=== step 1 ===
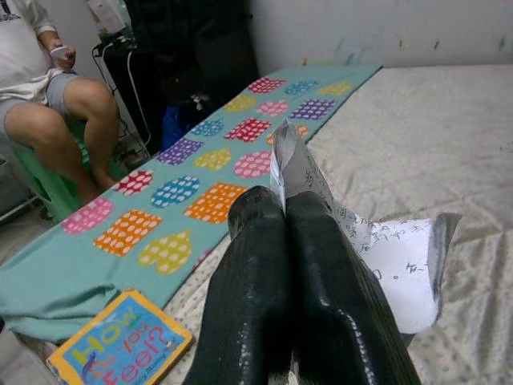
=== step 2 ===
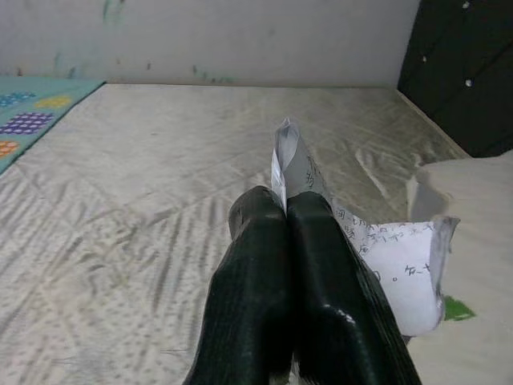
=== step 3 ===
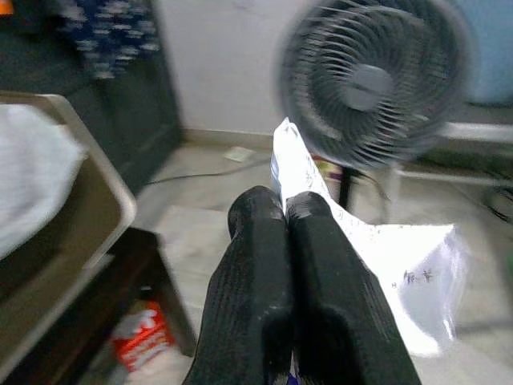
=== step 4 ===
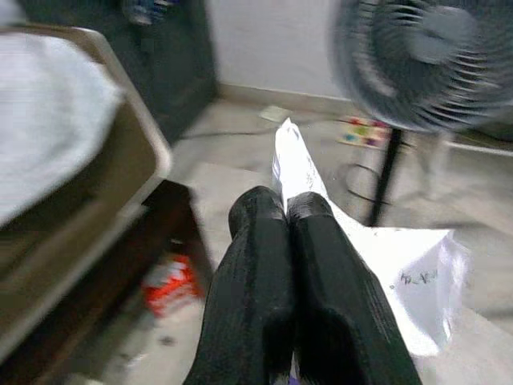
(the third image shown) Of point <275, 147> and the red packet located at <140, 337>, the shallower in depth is point <275, 147>.
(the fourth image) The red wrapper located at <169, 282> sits 80.0 cm from the camera.
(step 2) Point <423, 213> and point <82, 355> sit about 59.3 cm from each other.
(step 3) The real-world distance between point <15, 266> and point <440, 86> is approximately 54.0 cm.
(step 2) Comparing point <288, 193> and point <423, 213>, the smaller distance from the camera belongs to point <288, 193>.
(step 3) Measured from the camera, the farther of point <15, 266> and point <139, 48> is point <139, 48>.
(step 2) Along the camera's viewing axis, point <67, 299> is 51.6 cm out.
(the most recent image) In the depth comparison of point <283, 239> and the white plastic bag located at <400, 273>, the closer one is point <283, 239>.
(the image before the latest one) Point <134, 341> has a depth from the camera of 76.1 cm.
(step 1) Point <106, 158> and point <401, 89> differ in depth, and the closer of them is point <401, 89>.
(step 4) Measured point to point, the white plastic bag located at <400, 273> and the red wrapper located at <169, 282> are 75.9 cm apart.
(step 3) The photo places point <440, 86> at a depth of 41.7 cm.
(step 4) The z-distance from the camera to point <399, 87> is 42.7 cm.
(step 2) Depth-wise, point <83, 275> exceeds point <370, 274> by 48.2 cm.
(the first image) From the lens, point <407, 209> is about 61.4 cm away.
